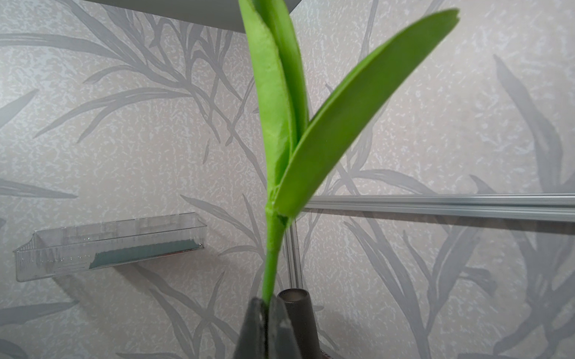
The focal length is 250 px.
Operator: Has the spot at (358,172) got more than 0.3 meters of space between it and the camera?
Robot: Yes.
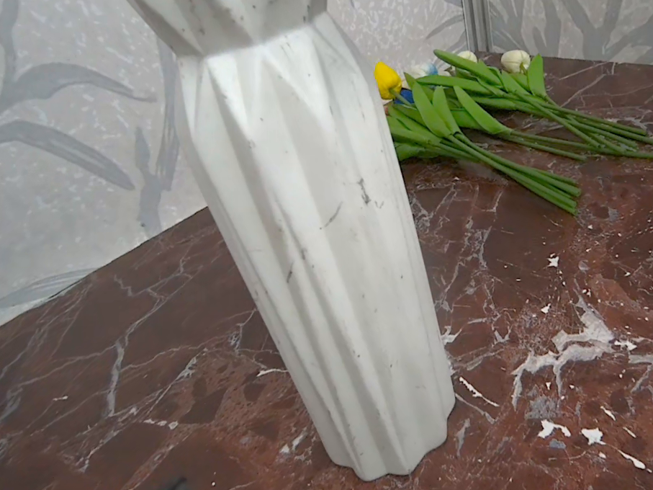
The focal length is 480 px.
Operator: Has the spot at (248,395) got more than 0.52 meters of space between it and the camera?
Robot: No.
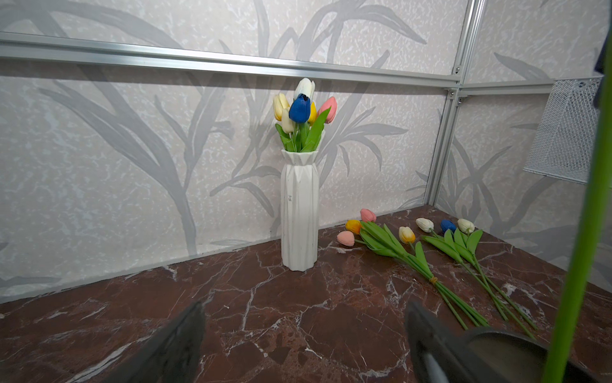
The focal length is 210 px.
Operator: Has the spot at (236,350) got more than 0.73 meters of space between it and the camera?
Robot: No.
